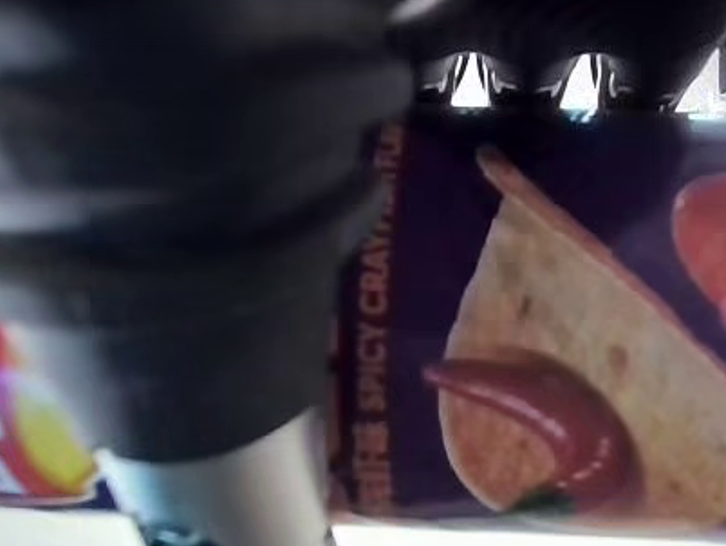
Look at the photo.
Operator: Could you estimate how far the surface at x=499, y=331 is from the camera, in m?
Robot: Looks like 0.076 metres.
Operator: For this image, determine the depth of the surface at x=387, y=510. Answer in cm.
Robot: 8.3 centimetres.
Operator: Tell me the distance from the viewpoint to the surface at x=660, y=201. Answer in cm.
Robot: Roughly 7.4 centimetres.
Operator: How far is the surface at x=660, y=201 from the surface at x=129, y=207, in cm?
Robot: 6.6 centimetres
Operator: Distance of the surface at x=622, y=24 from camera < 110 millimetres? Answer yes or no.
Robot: yes
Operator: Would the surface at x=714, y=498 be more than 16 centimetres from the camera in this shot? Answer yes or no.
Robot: no
